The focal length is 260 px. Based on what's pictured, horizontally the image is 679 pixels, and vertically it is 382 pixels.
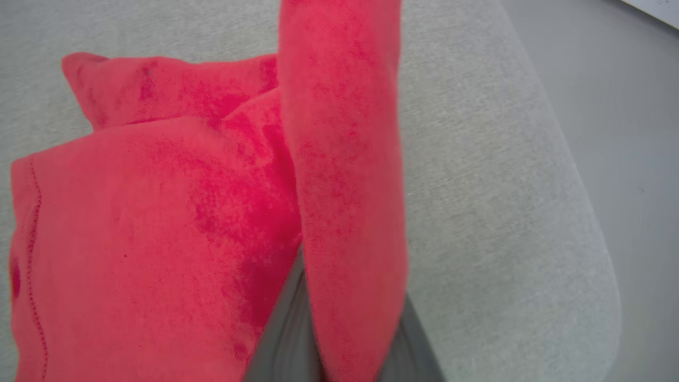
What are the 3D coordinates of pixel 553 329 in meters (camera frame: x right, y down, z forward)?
(0.119, 0.078, 0.139)

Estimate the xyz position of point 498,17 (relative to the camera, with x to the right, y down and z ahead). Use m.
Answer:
(0.106, -0.113, 0.168)

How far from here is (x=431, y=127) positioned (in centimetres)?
15.3

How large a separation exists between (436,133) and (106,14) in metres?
0.227

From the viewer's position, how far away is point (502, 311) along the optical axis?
141 mm

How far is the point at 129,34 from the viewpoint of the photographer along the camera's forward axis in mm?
160

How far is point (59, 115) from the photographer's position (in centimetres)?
15.0

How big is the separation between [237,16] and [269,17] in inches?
0.81

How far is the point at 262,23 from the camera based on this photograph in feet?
0.520

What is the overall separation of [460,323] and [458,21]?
0.601 ft

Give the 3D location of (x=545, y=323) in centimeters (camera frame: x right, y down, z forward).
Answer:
(11.4, 7.5, 14.0)

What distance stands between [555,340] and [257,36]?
245 millimetres

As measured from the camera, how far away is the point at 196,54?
0.157m

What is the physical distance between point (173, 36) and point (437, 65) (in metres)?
0.166

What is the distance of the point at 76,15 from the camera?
16.5 centimetres

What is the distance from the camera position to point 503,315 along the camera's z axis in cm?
14.1

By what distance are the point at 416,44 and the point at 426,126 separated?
0.055m

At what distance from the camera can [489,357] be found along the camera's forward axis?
13.8 centimetres
